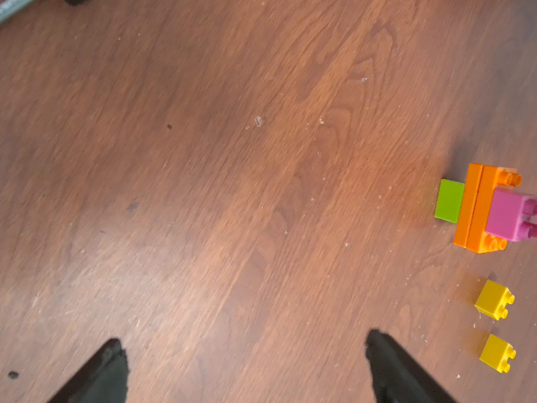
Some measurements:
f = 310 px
Looking at a transparency of this image from the side where it reads correctly, is the pink brick near [515, 207] to the left or right? Right.
Which half of the frame is the worse place to drop a tool that must not touch the pink brick near [515, 207], right or left? Right.
